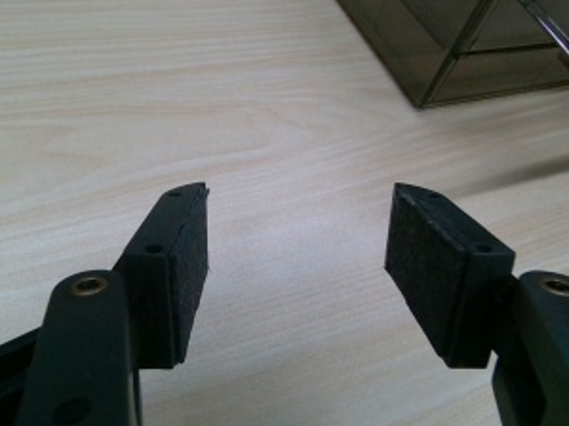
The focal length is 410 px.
1. At what distance from the camera does the point at (151, 158) appear, in m? Leave out the unit.
0.178
2. the depth at the point at (261, 310), in m? Leave out the unit.
0.150
3. What's nearer the camera in this picture, the point at (84, 126) or the point at (183, 46)?
point at (84, 126)
